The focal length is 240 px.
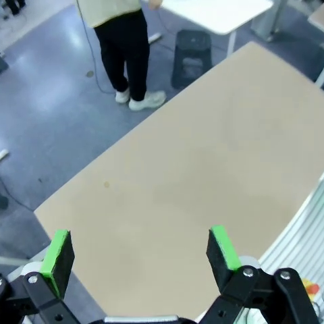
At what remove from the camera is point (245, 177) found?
0.763m

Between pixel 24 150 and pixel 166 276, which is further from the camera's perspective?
pixel 24 150

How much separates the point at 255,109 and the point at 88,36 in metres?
2.340

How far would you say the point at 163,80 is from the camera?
2106 millimetres

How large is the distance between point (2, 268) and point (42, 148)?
1.060 meters

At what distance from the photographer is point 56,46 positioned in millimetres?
2460

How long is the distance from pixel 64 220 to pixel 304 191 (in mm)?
801

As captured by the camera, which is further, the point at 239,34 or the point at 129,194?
the point at 239,34

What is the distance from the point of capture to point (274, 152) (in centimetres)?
79.1

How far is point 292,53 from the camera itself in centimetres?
220.9

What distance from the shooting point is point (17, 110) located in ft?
6.854

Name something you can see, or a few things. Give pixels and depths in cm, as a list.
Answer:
- bare beige table (195,168): 78.2 cm

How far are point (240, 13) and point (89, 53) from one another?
171.2 centimetres

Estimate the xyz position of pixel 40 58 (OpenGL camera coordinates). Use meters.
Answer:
(-1.375, 1.208, -2.398)

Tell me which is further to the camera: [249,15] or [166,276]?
[249,15]

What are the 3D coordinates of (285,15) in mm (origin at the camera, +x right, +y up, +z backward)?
(1675, 1920, -2530)

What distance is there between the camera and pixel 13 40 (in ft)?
8.761

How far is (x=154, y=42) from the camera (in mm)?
2375
